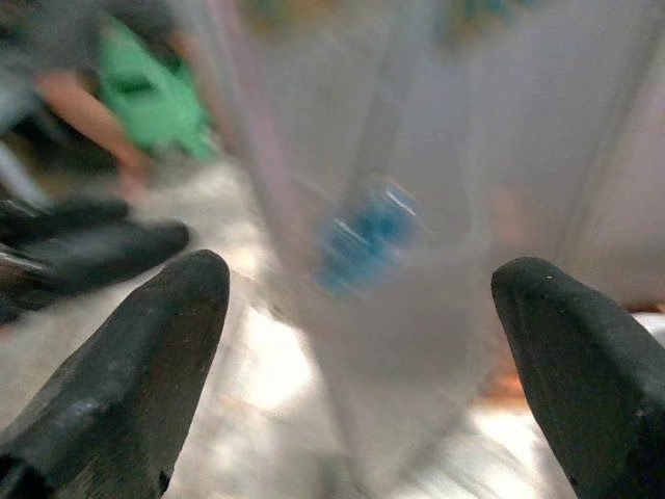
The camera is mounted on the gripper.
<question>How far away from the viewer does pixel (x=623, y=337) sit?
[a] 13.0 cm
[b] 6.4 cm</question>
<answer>b</answer>
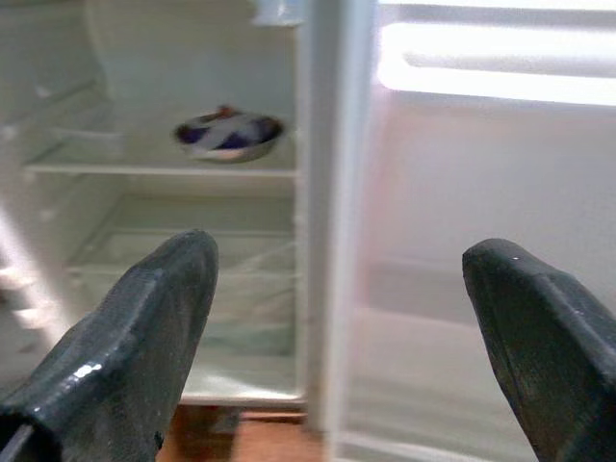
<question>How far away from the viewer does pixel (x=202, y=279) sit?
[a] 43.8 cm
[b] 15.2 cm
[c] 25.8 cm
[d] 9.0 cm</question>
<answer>d</answer>
